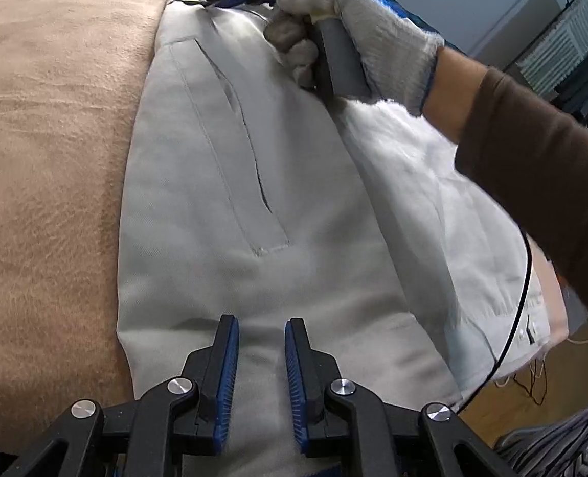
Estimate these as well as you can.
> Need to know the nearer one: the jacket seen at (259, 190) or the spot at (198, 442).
The spot at (198, 442)
